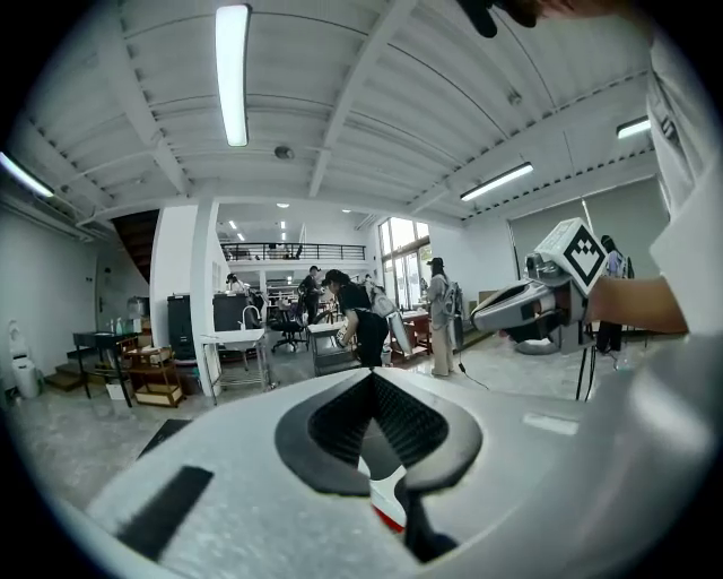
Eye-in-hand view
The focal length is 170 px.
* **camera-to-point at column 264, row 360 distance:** 2.07 meters
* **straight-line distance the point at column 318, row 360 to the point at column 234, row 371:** 1.17 meters
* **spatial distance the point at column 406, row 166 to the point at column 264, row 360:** 3.35 meters
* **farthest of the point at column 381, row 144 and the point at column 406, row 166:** the point at column 406, row 166
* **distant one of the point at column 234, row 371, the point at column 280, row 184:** the point at column 280, row 184
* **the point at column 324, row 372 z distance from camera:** 2.21 meters
